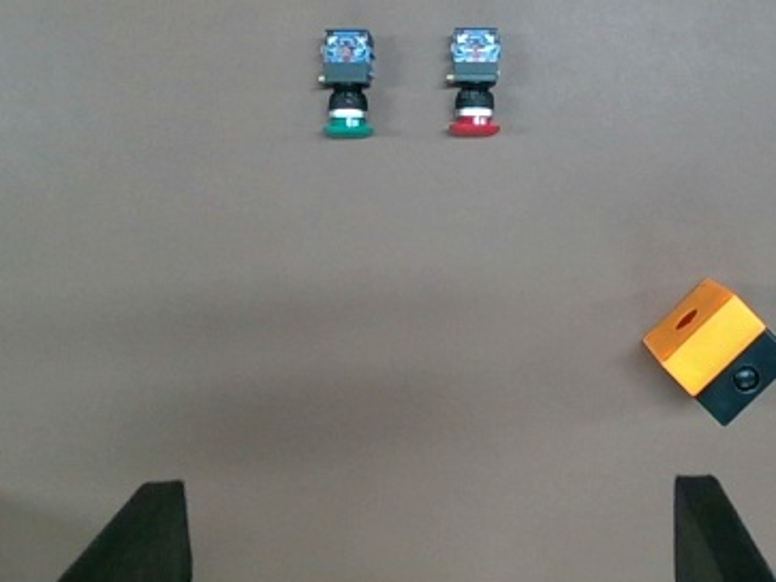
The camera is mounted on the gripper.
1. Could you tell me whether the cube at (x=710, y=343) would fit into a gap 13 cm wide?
yep
